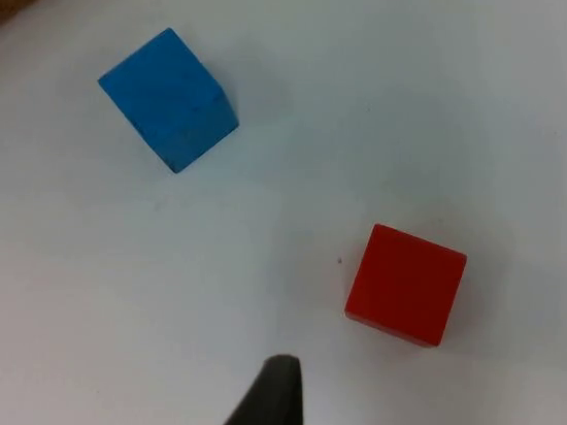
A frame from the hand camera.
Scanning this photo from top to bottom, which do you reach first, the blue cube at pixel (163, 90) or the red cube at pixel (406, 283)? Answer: the blue cube
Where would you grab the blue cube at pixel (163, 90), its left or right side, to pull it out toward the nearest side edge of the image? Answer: left
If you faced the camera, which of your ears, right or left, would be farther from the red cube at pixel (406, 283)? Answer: right
